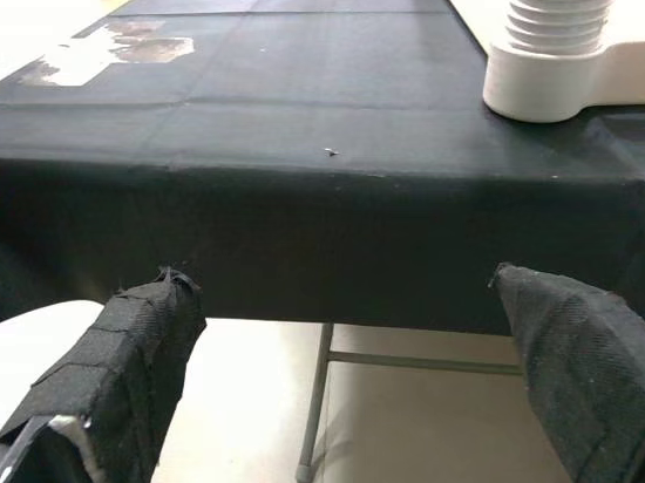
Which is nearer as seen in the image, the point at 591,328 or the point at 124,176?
the point at 591,328

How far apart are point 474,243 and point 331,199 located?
7.4 cm

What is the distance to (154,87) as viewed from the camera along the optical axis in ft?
1.09

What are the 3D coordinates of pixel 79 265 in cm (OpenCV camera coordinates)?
(-14.8, 1.5, 28.8)

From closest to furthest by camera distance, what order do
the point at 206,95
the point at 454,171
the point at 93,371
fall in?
the point at 93,371 → the point at 454,171 → the point at 206,95

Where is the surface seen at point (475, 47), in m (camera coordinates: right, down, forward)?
(0.117, -0.149, 0.365)

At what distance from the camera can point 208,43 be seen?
1.321 feet

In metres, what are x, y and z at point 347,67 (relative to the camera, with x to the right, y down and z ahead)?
(0.018, -0.126, 0.345)

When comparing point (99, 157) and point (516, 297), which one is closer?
point (516, 297)

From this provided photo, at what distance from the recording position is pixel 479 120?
27.0 cm

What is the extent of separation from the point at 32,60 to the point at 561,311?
0.45 meters

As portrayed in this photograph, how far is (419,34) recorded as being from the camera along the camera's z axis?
397 mm

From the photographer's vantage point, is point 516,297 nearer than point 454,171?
Yes

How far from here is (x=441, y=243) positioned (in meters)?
0.24

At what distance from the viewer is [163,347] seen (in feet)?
0.27

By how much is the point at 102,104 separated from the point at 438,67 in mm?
231

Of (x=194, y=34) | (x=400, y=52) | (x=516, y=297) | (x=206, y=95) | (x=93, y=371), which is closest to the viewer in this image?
(x=93, y=371)

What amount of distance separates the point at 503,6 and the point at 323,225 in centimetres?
15.0

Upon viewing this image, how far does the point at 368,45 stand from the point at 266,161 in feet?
0.62

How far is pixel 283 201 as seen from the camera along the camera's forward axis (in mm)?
242

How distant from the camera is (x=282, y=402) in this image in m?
0.91

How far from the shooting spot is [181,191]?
0.821 ft

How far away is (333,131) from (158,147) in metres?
0.10
